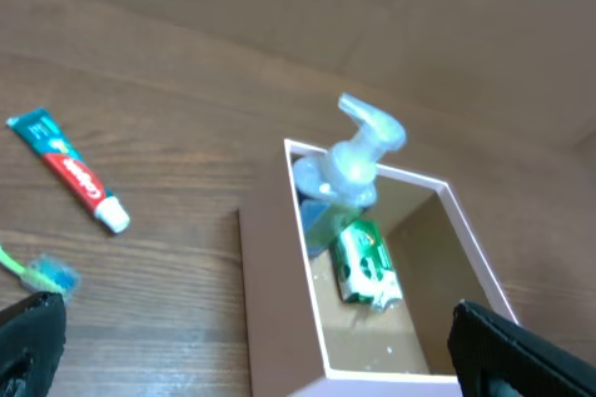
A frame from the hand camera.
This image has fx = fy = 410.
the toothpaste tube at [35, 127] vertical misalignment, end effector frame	50 mm down
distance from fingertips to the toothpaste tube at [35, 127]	337 mm
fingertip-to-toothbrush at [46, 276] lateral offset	144 mm left
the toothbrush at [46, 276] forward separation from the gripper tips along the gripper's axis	149 mm
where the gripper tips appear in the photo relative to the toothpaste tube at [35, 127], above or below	below
